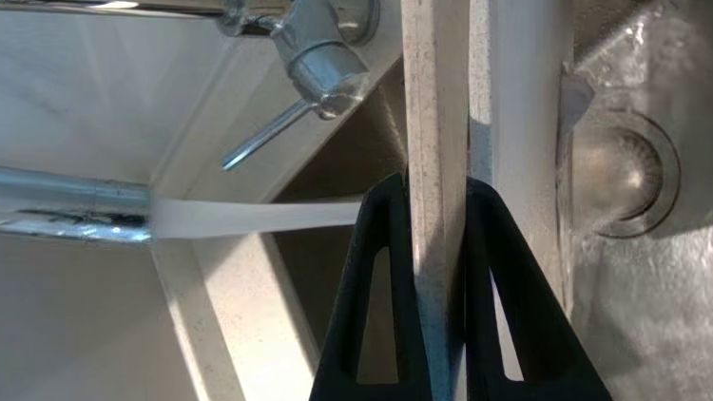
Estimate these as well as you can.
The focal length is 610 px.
Operator: Estimate the distance between the camera and pixel (656, 302).
[A] 314 cm [B] 51 cm [C] 171 cm [D] 93 cm
Robot: B
Operator: I want to know how far pixel (687, 86) is from the camera.
[A] 22 cm [B] 47 cm
Robot: B
Operator: I need to know which of pixel (685, 144) and pixel (239, 372) is farther from the camera.
[A] pixel (685, 144) [B] pixel (239, 372)
Robot: B
Operator: What's the camera depth reading for pixel (121, 272)?
[A] 86 cm [B] 45 cm
Robot: A
Operator: Quick check: how far is pixel (121, 272) from pixel (687, 86)?
[A] 7 cm [B] 33 cm [C] 15 cm [D] 73 cm
Robot: D
